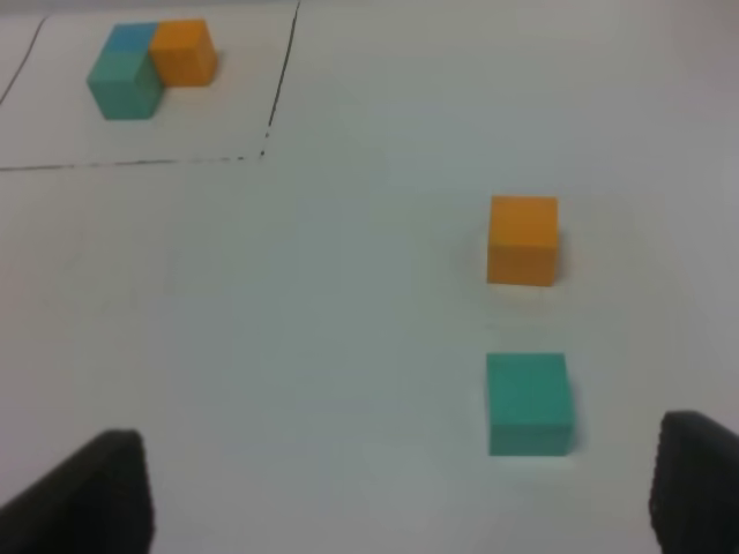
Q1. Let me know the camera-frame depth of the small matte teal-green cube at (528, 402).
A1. 35.0 cm

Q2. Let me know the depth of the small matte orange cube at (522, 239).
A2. 41.4 cm

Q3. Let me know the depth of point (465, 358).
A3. 40.7 cm

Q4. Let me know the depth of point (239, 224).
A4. 48.8 cm

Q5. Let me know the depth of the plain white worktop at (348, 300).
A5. 43.9 cm

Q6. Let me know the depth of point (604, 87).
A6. 55.8 cm

